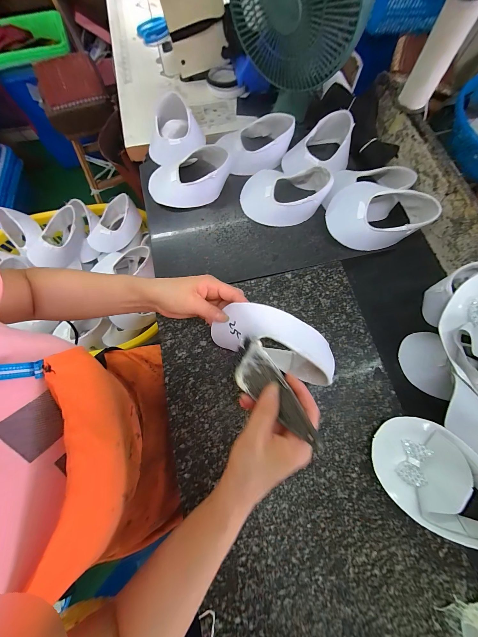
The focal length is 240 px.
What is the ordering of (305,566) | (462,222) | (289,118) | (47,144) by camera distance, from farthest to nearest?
(47,144) → (289,118) → (462,222) → (305,566)

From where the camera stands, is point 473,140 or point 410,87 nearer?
point 410,87

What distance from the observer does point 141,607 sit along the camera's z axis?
0.764ft

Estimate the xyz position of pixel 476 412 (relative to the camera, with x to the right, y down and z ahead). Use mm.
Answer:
(311, 123, 308)

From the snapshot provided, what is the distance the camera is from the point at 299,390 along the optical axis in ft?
0.787

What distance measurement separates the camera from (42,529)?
0.162 metres

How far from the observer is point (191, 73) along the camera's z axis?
1.972 feet

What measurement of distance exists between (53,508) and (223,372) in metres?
0.236

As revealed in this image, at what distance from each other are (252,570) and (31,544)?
0.270 metres

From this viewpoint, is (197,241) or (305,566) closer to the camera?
(305,566)

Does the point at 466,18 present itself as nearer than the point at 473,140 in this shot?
Yes

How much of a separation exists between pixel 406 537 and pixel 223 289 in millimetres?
404

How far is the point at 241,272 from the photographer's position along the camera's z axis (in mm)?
431

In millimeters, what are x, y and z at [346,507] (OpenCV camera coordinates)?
(146, 257, 319)

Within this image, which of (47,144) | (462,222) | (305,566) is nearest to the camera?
(305,566)

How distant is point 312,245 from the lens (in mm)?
450

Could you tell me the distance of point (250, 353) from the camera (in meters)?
0.281

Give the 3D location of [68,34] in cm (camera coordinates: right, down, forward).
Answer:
(-82.6, -137.9, 114.2)

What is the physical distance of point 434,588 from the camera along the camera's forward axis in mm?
291

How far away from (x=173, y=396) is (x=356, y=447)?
11.03 inches

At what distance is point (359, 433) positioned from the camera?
347 millimetres

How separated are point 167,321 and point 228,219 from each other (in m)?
0.235

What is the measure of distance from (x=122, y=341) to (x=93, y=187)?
101.6 cm
